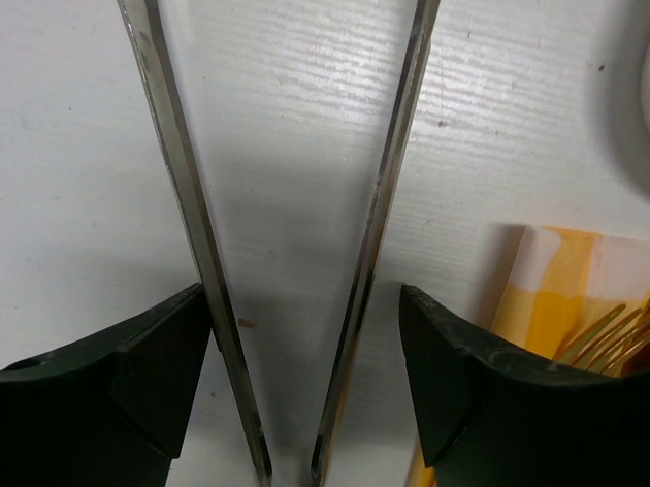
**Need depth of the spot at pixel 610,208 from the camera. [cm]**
14.2

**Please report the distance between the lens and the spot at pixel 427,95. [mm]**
135

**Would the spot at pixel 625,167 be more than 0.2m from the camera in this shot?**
Nope

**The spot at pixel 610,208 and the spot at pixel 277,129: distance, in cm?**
12.0

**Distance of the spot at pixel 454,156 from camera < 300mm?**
Yep

